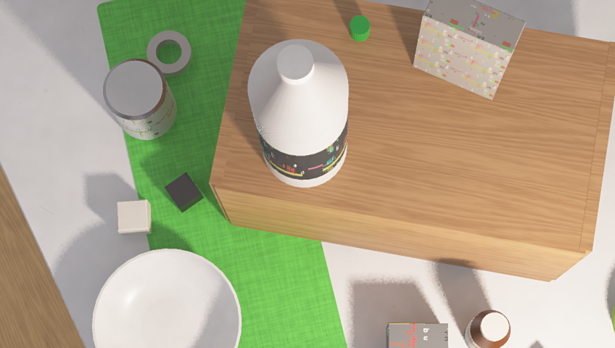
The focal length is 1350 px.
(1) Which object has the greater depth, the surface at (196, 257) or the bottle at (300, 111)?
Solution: The surface at (196, 257).
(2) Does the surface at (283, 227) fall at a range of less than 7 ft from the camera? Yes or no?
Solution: Yes.
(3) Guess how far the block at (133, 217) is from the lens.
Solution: 5.3 ft.
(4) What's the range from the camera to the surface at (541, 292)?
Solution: 5.3 ft.
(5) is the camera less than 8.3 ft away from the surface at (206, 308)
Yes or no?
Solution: Yes.
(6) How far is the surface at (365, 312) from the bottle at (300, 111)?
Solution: 1.7 ft.
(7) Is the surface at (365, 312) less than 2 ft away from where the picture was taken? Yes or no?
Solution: No.
